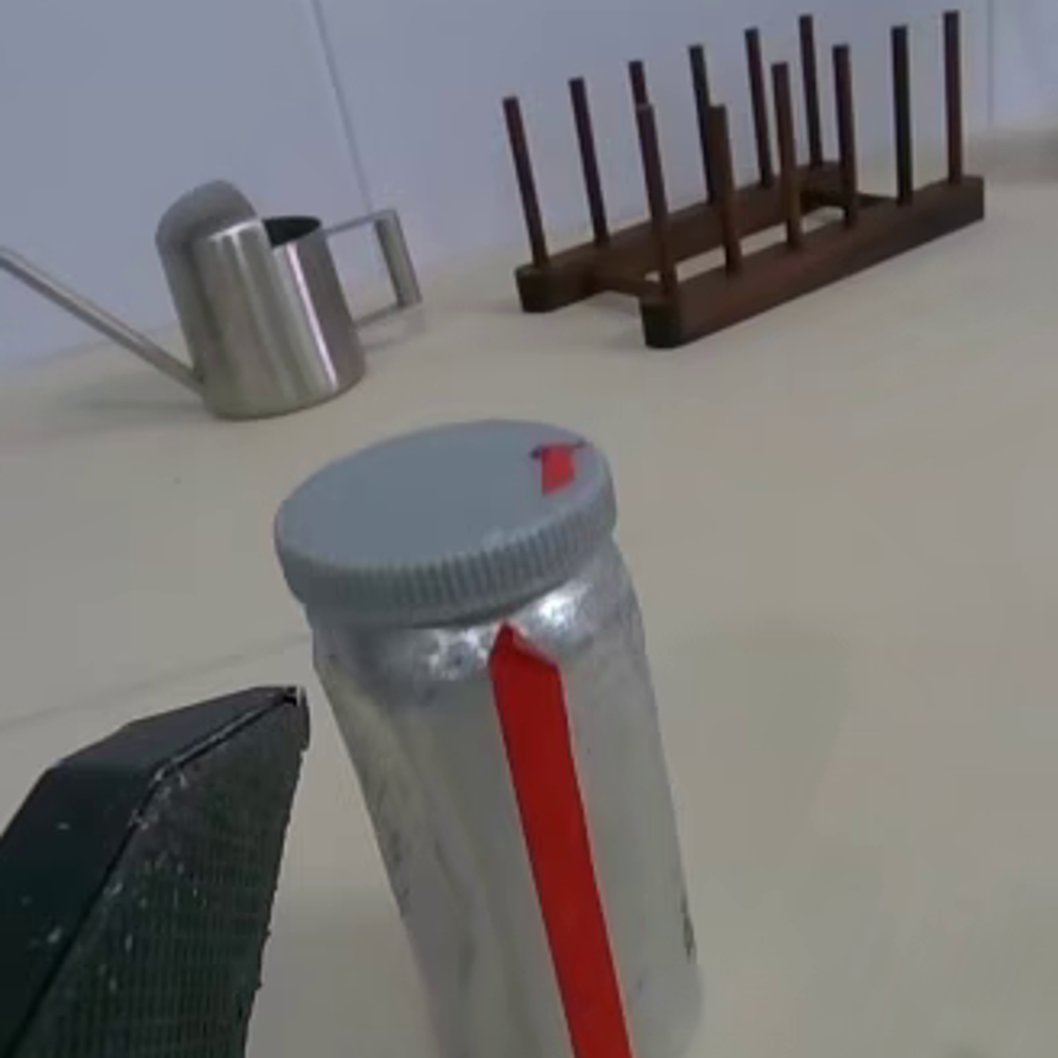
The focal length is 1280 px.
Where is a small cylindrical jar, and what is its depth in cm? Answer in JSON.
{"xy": [456, 566], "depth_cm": 16.1}
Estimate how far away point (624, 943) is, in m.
0.19
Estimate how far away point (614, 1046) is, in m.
0.20
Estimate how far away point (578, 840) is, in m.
0.18
